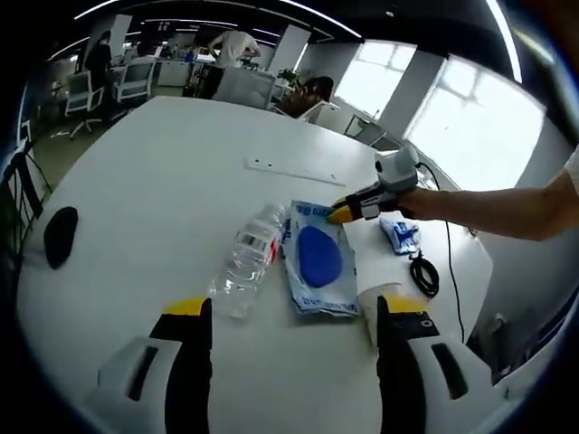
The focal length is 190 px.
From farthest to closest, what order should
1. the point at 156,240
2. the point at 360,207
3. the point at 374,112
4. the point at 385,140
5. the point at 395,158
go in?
the point at 374,112 → the point at 385,140 → the point at 360,207 → the point at 395,158 → the point at 156,240

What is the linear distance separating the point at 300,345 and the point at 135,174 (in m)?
0.397

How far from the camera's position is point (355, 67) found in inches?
126.88

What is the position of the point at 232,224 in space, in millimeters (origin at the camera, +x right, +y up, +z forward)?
(-96, -14, 286)

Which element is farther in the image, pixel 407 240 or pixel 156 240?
pixel 407 240

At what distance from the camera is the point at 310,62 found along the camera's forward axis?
178.63 inches

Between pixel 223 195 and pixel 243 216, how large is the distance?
2.27 inches

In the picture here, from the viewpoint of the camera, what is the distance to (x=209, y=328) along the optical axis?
83 mm

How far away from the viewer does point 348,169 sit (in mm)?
661

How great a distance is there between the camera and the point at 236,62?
1.799 meters

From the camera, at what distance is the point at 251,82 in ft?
4.197

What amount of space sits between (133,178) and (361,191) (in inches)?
17.73

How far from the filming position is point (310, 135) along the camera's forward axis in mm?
807

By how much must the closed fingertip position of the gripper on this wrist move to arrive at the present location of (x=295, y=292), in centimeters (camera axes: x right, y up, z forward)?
(0.4, -4.6, 10.3)

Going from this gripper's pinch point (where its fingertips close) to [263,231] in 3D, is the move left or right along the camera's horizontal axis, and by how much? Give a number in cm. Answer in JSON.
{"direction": "left", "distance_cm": 3.4}

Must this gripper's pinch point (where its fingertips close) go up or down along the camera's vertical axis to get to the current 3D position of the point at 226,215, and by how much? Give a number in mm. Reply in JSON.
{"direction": "up", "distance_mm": 51}

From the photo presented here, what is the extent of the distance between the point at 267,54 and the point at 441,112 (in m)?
4.949

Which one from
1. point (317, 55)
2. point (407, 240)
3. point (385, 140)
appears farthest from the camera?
point (317, 55)

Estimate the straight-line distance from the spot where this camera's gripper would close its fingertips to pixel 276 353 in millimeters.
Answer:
118

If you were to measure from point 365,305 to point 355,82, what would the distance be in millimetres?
4529

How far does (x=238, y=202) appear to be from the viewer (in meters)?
0.325

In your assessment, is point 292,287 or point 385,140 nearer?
point 292,287

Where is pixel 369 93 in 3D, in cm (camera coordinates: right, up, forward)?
(148.8, 242.2, 300.3)

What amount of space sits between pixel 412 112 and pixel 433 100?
425 mm

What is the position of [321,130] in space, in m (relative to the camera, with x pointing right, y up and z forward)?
(0.148, 0.464, 0.962)

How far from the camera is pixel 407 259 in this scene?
40.3 cm

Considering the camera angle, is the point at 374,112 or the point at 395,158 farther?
the point at 374,112
